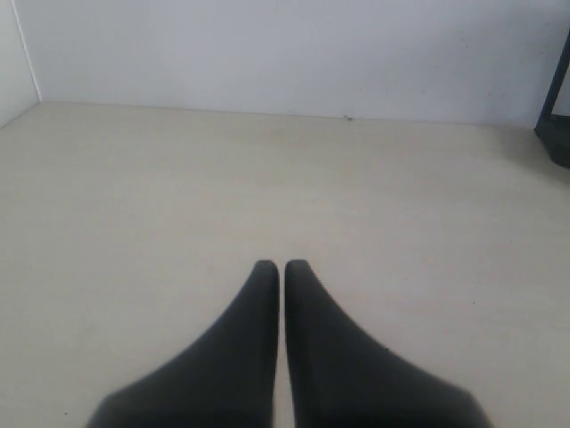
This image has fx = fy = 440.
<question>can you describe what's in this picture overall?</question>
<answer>it's a mostly bare, light beige surface with a pale wall behind it. two dark gripper fingers reach in from the bottom, and part of a dark object is cut off at the right edge.</answer>
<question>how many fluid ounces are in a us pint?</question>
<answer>16 fluid ounces</answer>
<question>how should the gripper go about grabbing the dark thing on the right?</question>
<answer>move right for a fuller view first</answer>
<question>For my depth test, please say which of the point at x=557, y=133 and the spot at pixel x=57, y=251 is the farther object.</question>
<answer>the point at x=557, y=133</answer>
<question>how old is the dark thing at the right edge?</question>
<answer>i can't tell its age from a photo.</answer>
<question>How much distance separates the camera from the spot at pixel x=287, y=67?</question>
<answer>approximately 66.2 centimeters</answer>
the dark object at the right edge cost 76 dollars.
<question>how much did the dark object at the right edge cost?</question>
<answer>76 dollars</answer>
